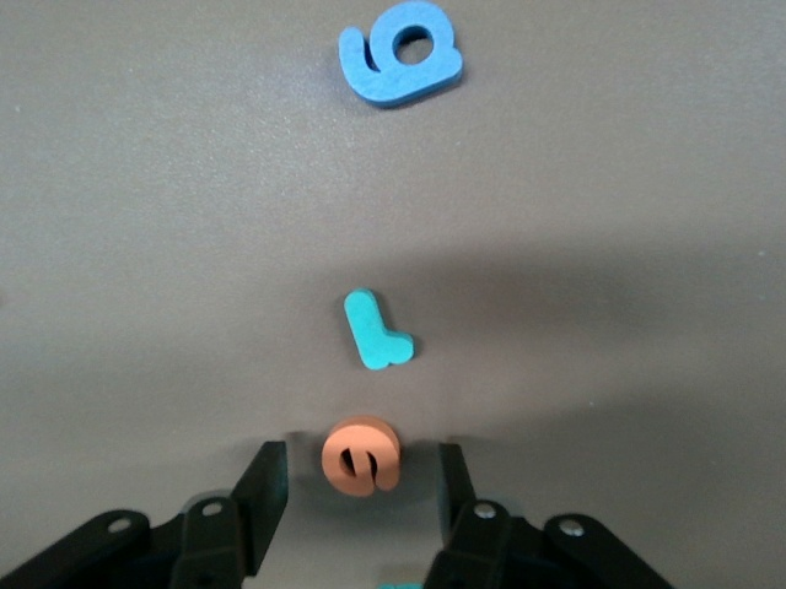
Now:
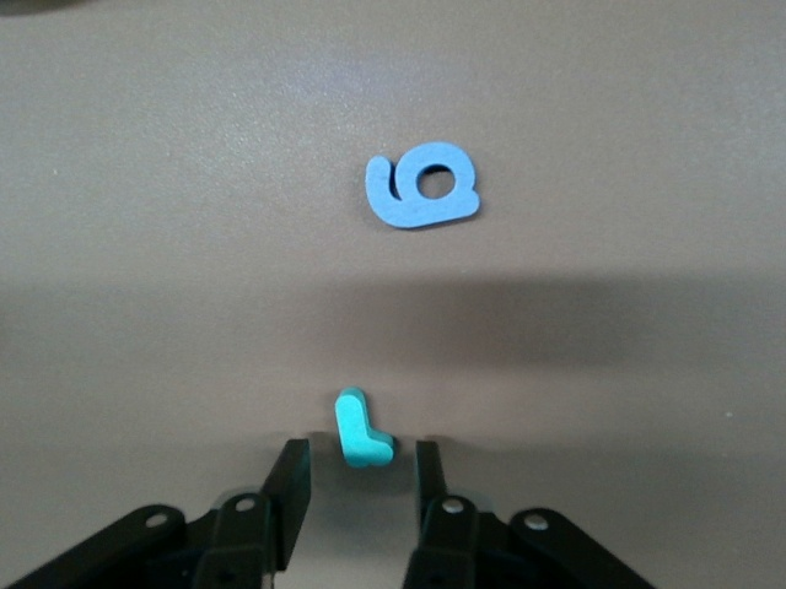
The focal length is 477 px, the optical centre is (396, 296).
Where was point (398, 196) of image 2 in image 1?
[376, 68]
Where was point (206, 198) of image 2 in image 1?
[177, 108]
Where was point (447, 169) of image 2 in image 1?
[424, 31]
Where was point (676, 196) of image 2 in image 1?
[673, 26]
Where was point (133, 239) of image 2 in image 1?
[108, 165]
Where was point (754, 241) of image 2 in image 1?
[766, 60]
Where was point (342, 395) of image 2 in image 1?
[346, 294]
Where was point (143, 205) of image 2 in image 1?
[112, 126]
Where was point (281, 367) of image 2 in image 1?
[280, 278]
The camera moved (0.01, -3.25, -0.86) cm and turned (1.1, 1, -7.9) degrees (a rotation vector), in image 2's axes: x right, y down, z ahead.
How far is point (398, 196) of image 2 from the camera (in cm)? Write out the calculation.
In image 1: (376, 68)
Lens distortion: small
Without the rotation = (376, 68) rotated by (-1.1, -1, 7.9) degrees = (399, 78)
Shift in y = 78 - 196 = -118 px
Pixels from centre = 78 - 296 = -218 px
Depth = (focal length * move down - pixels from centre * move ahead) / shift = (477 * (-3.25) - (-218) * (-0.86)) / (-118) = (-1550.25 - 187.48) / (-118) = -1737.73 / (-118) = 14.7 cm
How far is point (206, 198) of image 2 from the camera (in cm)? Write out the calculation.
In image 1: (177, 108)
Lens distortion: small
Without the rotation = (177, 108) rotated by (-1.1, -1, 7.9) degrees = (196, 88)
Shift in y = 88 - 198 = -110 px
Pixels from centre = 88 - 296 = -208 px
Depth = (focal length * move down - pixels from centre * move ahead) / shift = (477 * (-3.25) - (-208) * (-0.86)) / (-110) = (-1550.25 - 178.88) / (-110) = -1729.13 / (-110) = 15.7 cm
